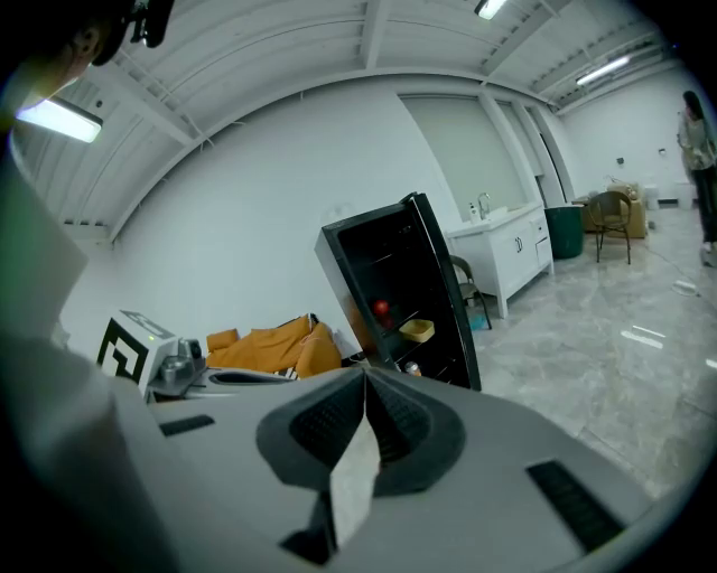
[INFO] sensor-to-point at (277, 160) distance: 1.21 m.
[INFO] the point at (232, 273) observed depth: 1.29 m.
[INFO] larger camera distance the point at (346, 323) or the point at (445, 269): The point at (346, 323).
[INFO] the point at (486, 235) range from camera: 1.03 m.
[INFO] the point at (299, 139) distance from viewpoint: 1.20 m.
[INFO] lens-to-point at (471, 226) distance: 1.15 m.
